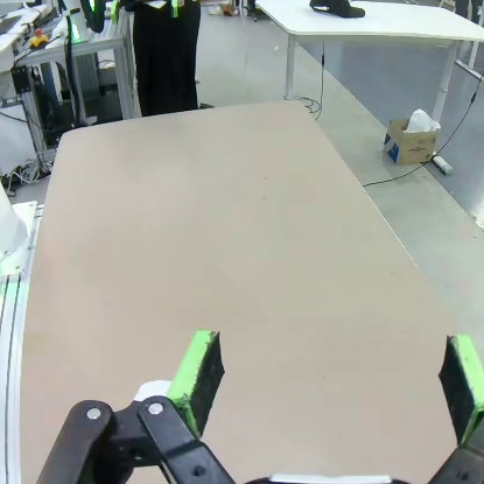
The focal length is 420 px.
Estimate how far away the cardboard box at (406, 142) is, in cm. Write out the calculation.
Real size ≈ 31.9 cm
Edge pixels: (386, 136), (433, 151)
Apparent size = √((433 - 386)² + (151 - 136)²) = 49 px
Distance from the camera = focal length × real size / apparent size = 420 × 31.9 / 49 = 273.4 cm
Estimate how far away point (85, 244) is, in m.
0.635
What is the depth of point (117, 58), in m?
2.057
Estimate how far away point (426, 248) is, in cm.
205.3
